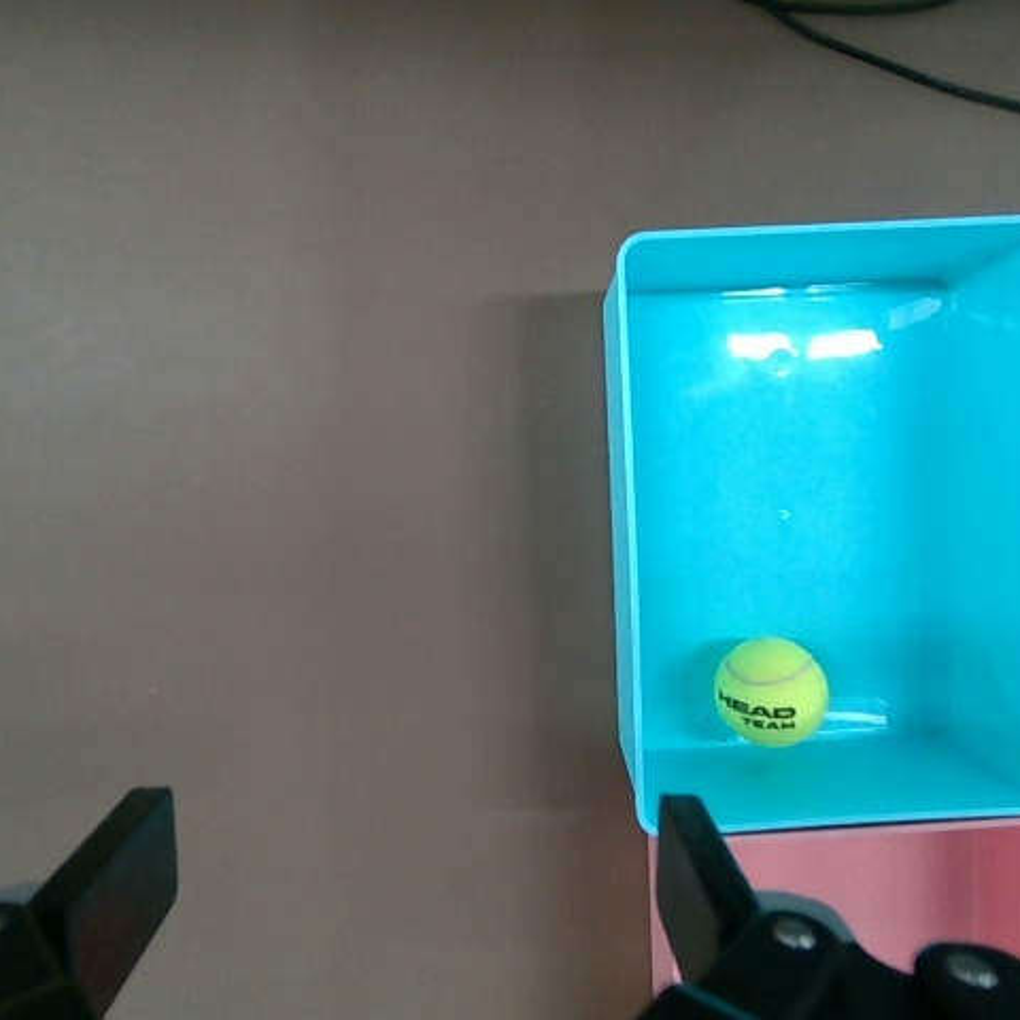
Can you estimate how far the blue bin at pixel x=623, y=534 is from the tennis ball at pixel x=770, y=693? 5 inches
From this vantage point, how far off is the blue bin at pixel x=623, y=534? 18 inches
Report the depth value at the tennis ball at pixel x=770, y=693. 19 inches
Would a 1 inch slot accommodate the tennis ball at pixel x=770, y=693 widthwise? Yes or no? no
